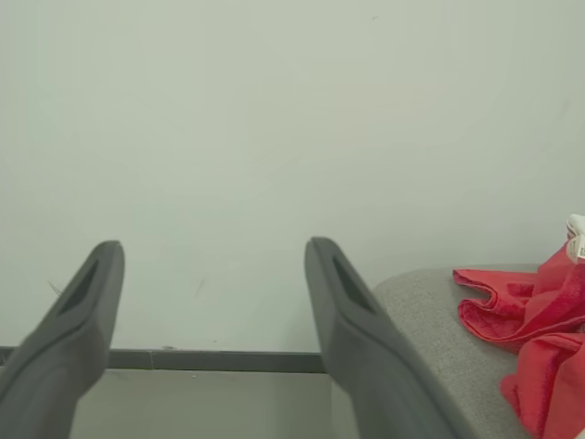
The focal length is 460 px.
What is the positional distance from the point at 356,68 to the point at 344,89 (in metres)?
0.030

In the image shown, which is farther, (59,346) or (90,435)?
(90,435)

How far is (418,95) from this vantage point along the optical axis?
0.710 meters

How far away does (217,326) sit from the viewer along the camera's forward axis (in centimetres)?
86.0

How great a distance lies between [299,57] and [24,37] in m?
0.398

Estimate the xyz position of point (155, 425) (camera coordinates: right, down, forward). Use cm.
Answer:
(-24.1, 36.9, 76.4)

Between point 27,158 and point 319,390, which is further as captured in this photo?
point 319,390

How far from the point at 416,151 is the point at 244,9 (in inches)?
12.54

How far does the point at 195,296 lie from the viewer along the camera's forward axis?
82.6cm

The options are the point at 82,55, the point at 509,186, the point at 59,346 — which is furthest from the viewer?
the point at 509,186

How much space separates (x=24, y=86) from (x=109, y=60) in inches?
5.65

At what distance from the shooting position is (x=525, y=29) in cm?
68.5

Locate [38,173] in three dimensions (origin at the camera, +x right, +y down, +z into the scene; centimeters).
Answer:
(-41.7, -8.2, 70.8)

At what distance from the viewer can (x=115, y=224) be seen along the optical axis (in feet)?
2.474

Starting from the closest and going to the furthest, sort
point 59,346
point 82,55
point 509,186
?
point 59,346
point 82,55
point 509,186

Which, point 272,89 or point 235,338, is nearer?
point 272,89

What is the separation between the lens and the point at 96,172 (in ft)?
2.352

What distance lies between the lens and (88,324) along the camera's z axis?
0.079m

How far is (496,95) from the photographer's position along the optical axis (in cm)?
71.7

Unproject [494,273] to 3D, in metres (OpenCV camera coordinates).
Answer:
(0.210, 0.059, 0.539)

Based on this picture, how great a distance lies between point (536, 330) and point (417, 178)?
39.3cm

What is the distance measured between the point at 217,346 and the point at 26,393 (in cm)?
85.4

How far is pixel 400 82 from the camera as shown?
0.700m
